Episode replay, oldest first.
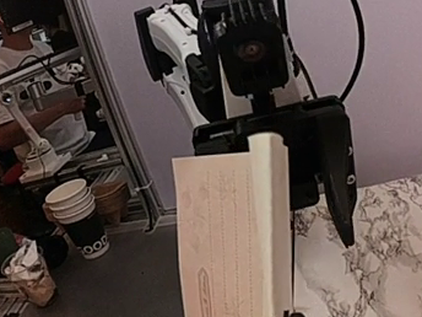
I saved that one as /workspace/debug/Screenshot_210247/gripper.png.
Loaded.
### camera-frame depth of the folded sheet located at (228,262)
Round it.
Approximately 15 centimetres.

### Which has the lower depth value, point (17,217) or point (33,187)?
Point (33,187).

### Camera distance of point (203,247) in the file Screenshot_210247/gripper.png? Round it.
Approximately 16 centimetres.

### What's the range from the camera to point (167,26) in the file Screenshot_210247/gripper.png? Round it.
Approximately 53 centimetres.

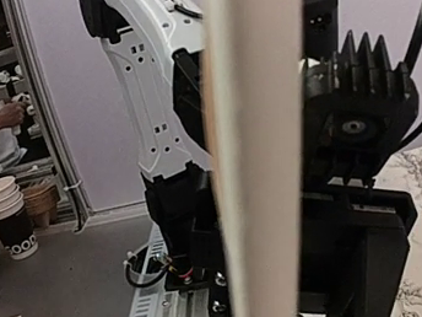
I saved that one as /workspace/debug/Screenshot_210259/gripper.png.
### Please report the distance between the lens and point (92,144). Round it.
Approximately 82 centimetres.

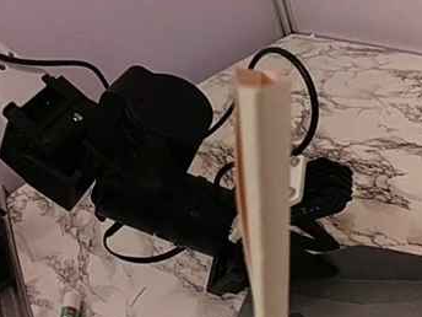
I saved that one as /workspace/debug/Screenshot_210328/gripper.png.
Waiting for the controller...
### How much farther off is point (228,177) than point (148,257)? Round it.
Approximately 9 centimetres.

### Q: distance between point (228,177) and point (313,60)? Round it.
Approximately 35 centimetres.

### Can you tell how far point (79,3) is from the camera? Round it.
Approximately 74 centimetres.

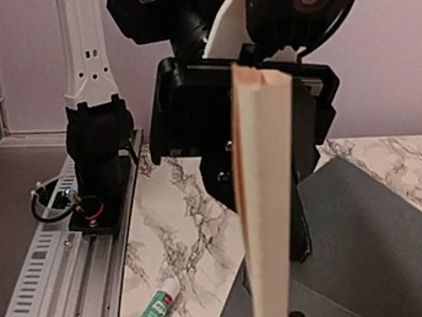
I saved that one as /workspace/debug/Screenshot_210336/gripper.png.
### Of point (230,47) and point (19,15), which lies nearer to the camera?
Point (230,47).

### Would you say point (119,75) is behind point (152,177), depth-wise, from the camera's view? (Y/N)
Y.

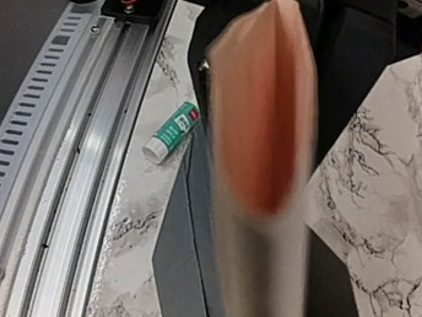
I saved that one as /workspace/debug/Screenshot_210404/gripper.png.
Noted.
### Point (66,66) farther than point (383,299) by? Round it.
Approximately 12 centimetres.

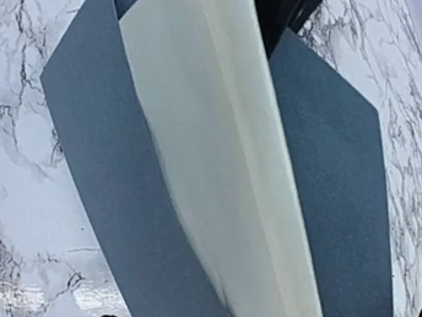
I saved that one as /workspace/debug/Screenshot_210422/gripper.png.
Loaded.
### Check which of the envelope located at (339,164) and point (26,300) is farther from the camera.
Point (26,300).

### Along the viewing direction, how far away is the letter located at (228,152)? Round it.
Approximately 12 centimetres.

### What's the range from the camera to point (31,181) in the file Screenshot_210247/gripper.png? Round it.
Approximately 136 centimetres.

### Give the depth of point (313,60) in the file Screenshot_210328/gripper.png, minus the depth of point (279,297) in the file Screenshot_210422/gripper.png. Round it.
65 centimetres.

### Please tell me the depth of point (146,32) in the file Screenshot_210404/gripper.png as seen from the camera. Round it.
Approximately 45 centimetres.

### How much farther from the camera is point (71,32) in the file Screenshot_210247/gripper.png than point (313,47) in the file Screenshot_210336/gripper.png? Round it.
71 centimetres.

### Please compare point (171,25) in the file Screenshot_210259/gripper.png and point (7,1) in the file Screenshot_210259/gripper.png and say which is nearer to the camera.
Point (171,25) in the file Screenshot_210259/gripper.png.

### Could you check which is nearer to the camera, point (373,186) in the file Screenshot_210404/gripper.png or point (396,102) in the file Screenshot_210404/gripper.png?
Point (373,186) in the file Screenshot_210404/gripper.png.

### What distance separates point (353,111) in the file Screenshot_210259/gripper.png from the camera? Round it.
Approximately 12 centimetres.

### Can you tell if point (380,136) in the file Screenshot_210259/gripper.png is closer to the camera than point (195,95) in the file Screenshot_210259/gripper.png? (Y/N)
Y.

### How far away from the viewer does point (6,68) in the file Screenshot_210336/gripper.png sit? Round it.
Approximately 73 centimetres.

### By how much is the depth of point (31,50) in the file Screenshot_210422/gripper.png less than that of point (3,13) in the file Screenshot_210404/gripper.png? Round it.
17 centimetres.

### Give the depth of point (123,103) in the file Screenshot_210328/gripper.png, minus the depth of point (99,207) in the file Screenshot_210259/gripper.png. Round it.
-61 centimetres.

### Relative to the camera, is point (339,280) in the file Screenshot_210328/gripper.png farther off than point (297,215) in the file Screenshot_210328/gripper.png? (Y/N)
Y.

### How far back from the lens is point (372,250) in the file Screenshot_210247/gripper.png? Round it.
Approximately 58 centimetres.

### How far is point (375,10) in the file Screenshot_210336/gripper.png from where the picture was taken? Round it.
Approximately 74 centimetres.

